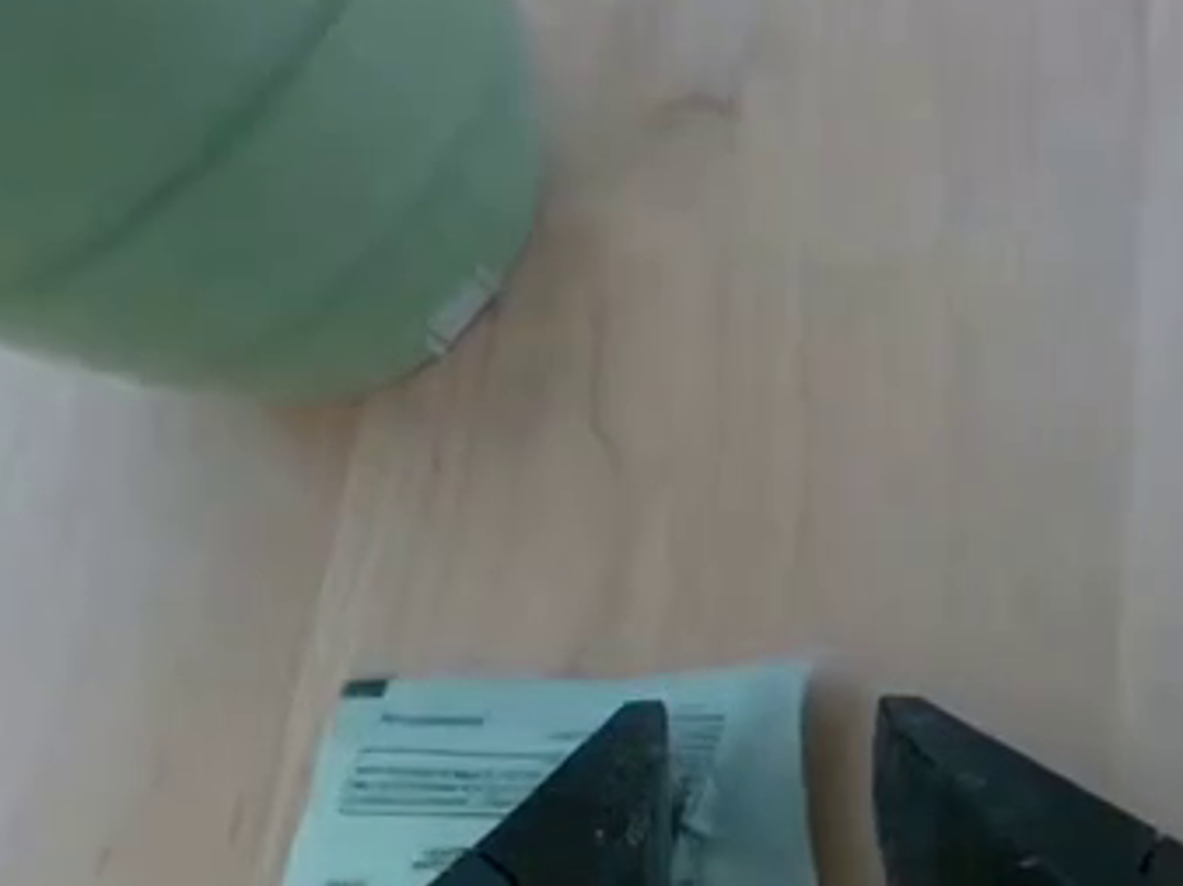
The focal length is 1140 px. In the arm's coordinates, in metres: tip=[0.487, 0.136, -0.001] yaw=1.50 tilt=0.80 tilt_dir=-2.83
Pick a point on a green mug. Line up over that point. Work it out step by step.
Green mug: at (127, 124)
Going straight down, the gripper lands at: (764, 734)
Error right in the image ≈ -0.037 m
Error up in the image ≈ 0.042 m
Image right, in the arm's axes = (cos(yaw), sin(yaw)) = (cos(1.50), sin(1.50)) = (0.071, 0.997)
Image up, in the arm's axes = (-sin(yaw), cos(yaw)) = (-0.997, 0.071)
Move = error right × image right + error up × image up = -0.037 × (0.071, 0.997) + 0.042 × (-0.997, 0.071) = (-0.045, -0.034) m
Goal = tip + move = (0.487, 0.136) + (-0.045, -0.034) = (0.442, 0.102) m
Distance to move = √((-0.045)² + (-0.034)²) = 0.056 m
Lined up already (within 0.02 m)? 0.056 ≥ 0.02, so no
